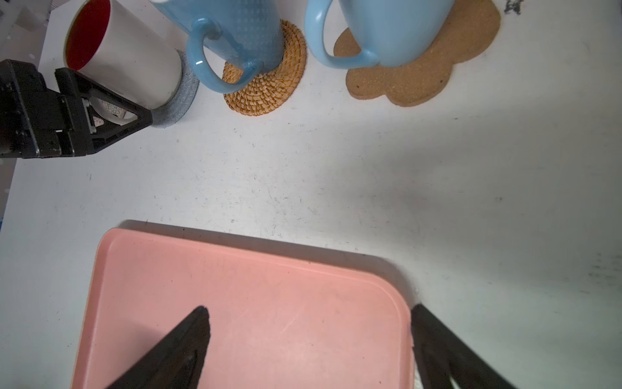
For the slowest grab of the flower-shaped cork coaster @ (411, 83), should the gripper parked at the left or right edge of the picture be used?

left

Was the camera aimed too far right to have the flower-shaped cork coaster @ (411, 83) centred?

no

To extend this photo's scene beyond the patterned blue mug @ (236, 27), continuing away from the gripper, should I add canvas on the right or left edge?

left

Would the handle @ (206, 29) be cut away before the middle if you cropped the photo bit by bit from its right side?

no

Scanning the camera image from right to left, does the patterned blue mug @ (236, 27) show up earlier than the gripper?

no

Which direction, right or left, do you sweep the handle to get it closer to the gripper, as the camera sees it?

right

